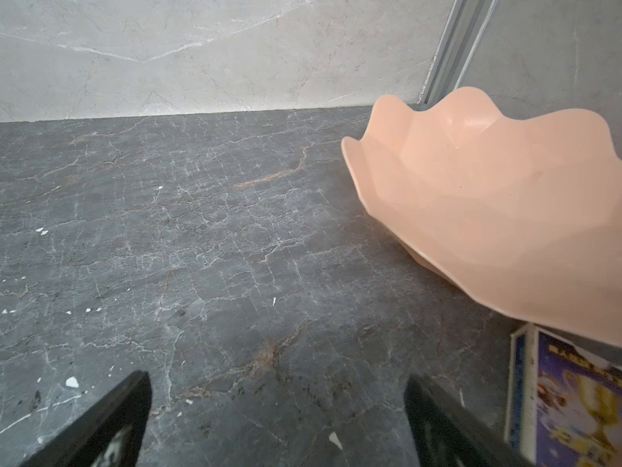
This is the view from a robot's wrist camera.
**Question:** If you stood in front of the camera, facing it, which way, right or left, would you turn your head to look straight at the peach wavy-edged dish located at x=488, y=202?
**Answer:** Left

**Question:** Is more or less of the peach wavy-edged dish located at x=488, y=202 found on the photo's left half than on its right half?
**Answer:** Less

